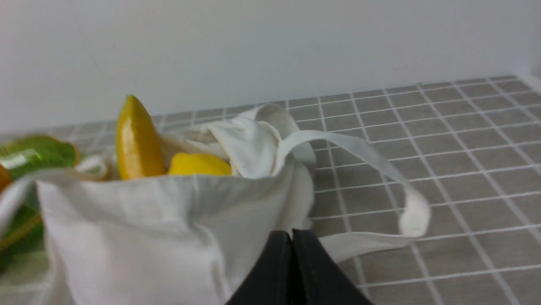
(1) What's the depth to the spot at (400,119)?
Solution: 496 mm
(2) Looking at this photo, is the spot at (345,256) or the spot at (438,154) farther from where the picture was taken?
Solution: the spot at (438,154)
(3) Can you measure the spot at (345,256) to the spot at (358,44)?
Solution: 326 mm
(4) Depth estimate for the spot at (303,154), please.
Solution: 420 mm
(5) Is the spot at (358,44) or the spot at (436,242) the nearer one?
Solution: the spot at (436,242)
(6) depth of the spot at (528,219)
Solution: 330 mm
